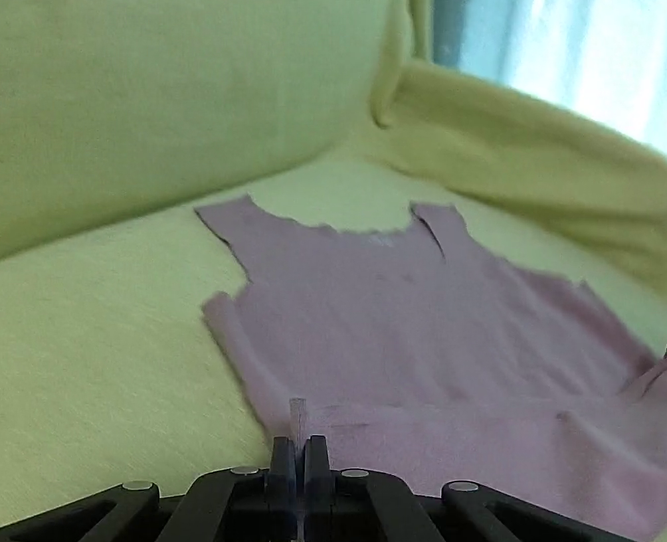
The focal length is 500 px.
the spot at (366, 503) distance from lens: 3.6 in
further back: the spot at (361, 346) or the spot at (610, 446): The spot at (361, 346)
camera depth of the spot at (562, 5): 27.1 in
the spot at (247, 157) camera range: 19.8 in
